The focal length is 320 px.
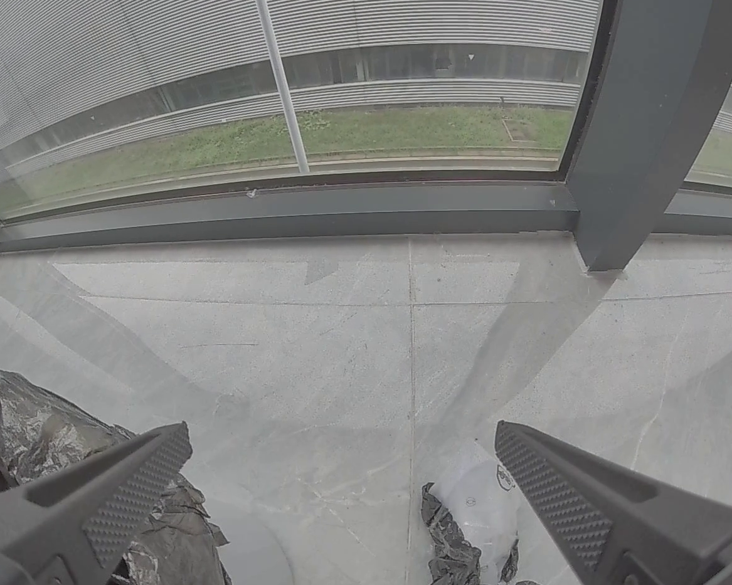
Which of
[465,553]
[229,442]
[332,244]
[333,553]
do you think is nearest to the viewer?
[465,553]

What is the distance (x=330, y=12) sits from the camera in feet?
0.968

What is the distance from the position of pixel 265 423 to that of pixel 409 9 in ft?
1.627

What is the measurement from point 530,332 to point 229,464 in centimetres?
37.8

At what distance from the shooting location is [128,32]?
0.289m

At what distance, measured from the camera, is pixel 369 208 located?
1.455ft

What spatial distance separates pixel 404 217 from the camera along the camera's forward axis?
0.441 metres

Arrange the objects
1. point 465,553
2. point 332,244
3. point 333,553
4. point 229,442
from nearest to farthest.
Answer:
point 465,553 → point 333,553 → point 229,442 → point 332,244

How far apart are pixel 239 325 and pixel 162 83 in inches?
14.45

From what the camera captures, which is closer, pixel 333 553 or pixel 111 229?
pixel 333 553

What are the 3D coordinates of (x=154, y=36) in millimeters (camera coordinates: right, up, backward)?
(-273, 336, -299)

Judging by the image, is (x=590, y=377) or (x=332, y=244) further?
(x=332, y=244)

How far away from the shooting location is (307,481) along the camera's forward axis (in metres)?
0.315

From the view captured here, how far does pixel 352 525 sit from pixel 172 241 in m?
0.500

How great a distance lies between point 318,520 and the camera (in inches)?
11.59

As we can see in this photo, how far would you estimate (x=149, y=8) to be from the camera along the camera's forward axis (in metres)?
0.268

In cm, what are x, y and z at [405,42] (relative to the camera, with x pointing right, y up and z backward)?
(5.3, 29.2, -32.3)

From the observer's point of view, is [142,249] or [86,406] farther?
[142,249]

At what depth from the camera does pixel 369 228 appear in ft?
1.508

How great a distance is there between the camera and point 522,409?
336 mm

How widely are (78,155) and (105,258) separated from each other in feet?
0.686

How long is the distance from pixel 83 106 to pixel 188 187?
236 mm

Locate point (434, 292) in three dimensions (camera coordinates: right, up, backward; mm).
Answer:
(87, -1, -416)
